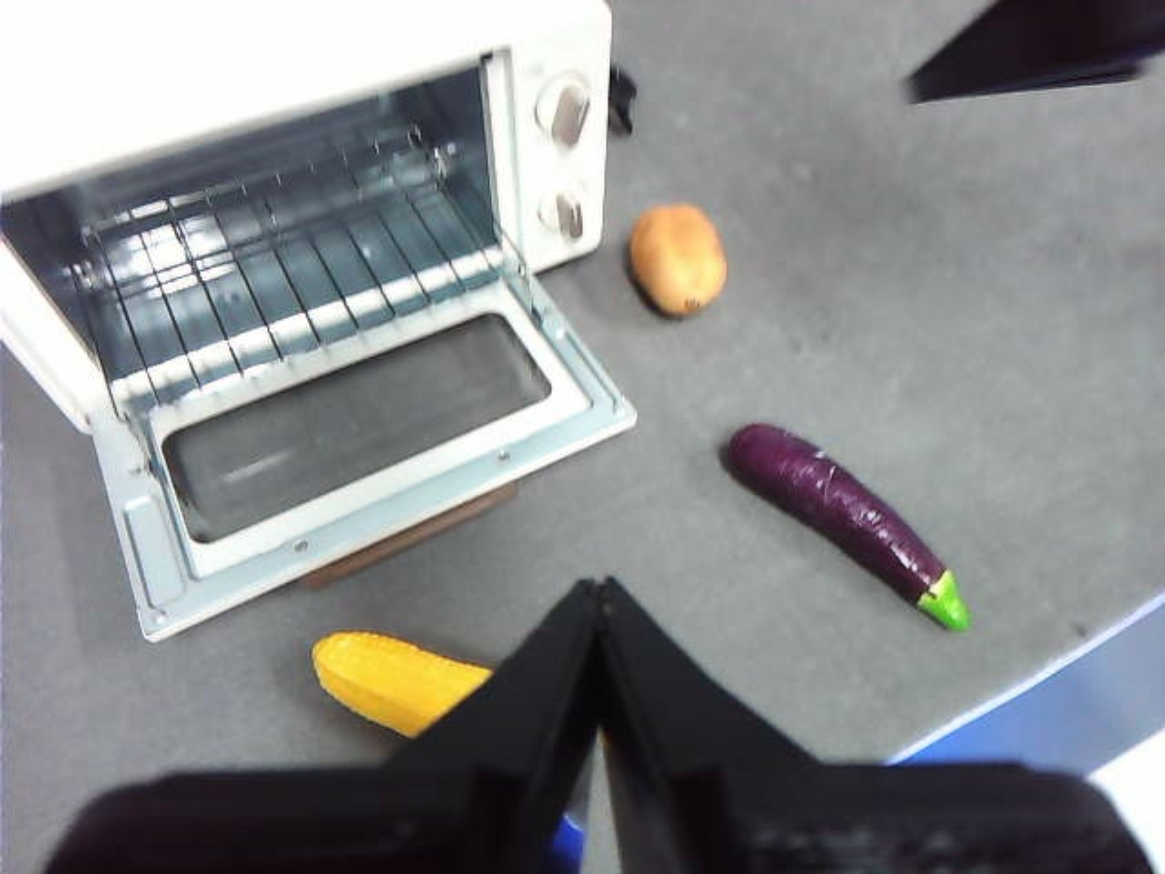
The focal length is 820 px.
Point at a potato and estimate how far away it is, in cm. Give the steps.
Position in the image: (676, 257)
Endpoints: (659, 207), (694, 312)
Size in pixels = √((694 − 659)² + (312 − 207)²) = 111 px
Real size ≈ 8.0 cm
Distance from the camera = focal length × real size ÷ size in pixels = 820 × 8.0 ÷ 111 = 59.1 cm
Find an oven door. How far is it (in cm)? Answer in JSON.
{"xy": [363, 439], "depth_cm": 54.8}
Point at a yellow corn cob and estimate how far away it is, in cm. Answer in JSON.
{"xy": [401, 680], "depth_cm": 41.8}
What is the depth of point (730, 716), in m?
0.086
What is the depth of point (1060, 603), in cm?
49.4
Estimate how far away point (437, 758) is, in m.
0.080
